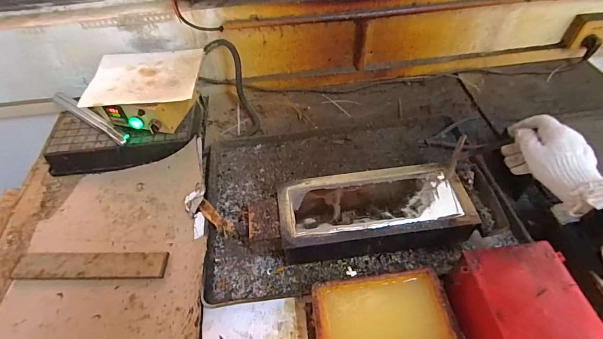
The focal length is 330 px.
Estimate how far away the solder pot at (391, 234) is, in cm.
62.6
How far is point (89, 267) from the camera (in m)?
0.65
